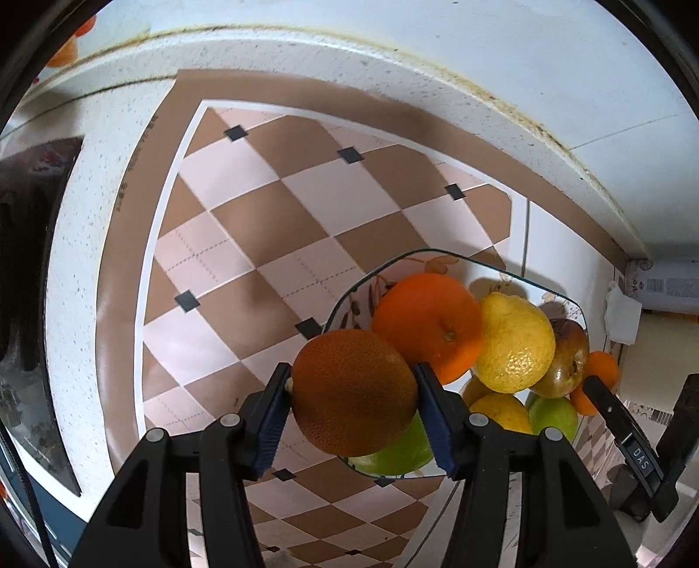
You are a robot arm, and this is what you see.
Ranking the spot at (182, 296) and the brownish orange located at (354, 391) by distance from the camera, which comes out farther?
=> The spot at (182, 296)
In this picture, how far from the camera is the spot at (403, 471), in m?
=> 0.129m
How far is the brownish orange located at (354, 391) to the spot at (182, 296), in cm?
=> 13.0cm
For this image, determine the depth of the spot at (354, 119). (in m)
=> 0.165m
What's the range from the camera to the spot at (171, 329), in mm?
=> 149mm
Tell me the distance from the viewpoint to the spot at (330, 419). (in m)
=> 0.094m
